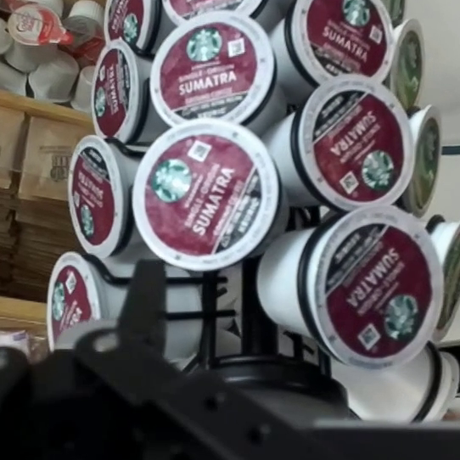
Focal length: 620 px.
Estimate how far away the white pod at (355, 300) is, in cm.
18.4
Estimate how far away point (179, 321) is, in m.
0.224
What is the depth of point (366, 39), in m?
0.228
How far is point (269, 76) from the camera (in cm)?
20.9
